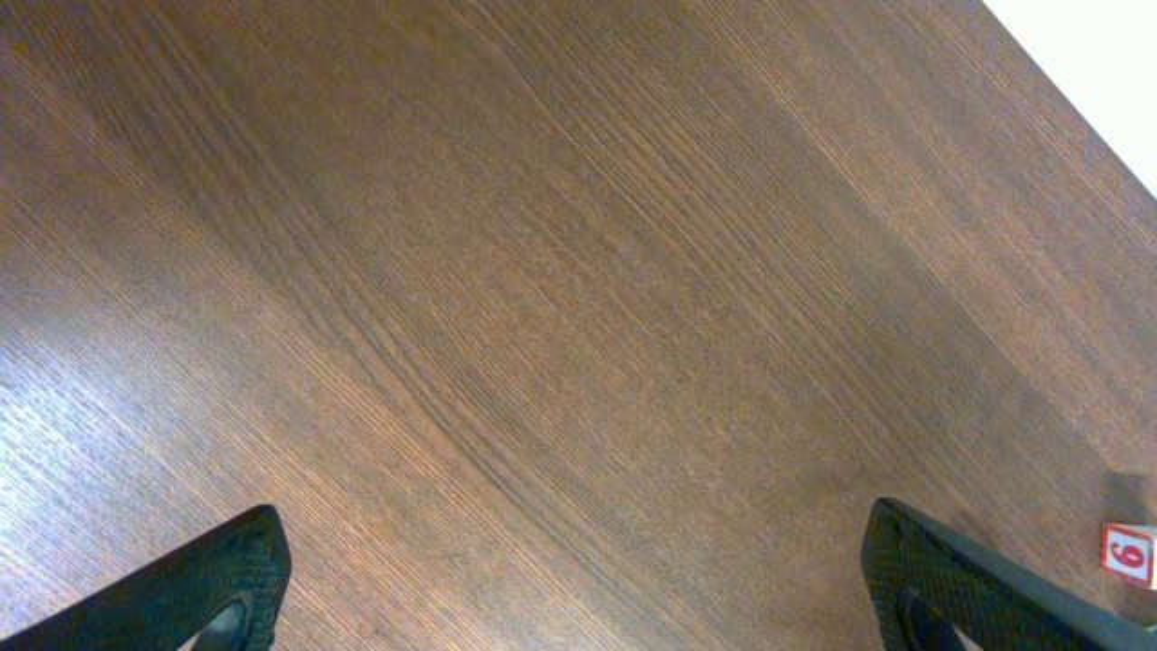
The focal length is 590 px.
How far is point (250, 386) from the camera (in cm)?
30.1
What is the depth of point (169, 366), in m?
0.296
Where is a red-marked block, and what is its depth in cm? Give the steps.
Pixel: (1130, 556)
Opposite edges: (1128, 525), (1128, 581)
Size in pixels = 581 - 525 = 56 px
Physical size ~ 3.3 cm
Depth = focal length * physical size / size in pixels = 590 * 3.3 / 56 = 34.8 cm
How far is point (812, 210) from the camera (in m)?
0.344
